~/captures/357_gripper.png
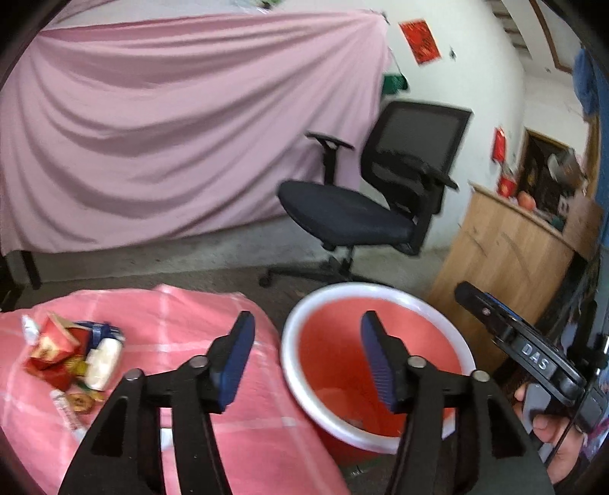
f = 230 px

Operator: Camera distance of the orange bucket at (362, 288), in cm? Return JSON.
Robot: {"answer_cm": 38.9}
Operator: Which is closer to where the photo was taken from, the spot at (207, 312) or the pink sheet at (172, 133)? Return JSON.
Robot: {"answer": "spot at (207, 312)"}
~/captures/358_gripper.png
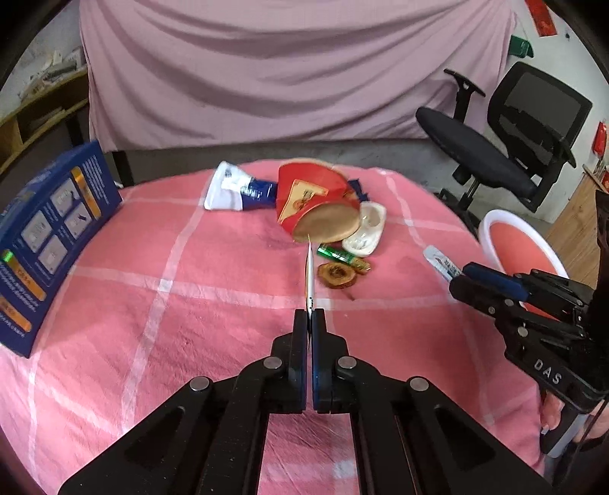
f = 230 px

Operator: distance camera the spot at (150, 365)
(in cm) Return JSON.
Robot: {"answer_cm": 9.6}
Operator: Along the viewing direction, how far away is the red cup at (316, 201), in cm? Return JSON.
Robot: {"answer_cm": 15.4}
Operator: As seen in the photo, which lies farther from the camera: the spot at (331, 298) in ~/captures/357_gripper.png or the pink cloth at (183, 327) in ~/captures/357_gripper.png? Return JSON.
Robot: {"answer": "spot at (331, 298) in ~/captures/357_gripper.png"}
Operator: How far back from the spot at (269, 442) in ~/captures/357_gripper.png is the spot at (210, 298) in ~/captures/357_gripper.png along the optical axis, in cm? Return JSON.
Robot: {"answer_cm": 15.5}
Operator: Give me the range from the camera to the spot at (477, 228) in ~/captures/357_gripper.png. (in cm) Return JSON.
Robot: {"answer_cm": 57.9}
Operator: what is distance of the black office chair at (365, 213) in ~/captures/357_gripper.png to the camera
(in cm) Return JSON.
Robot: {"answer_cm": 68.9}
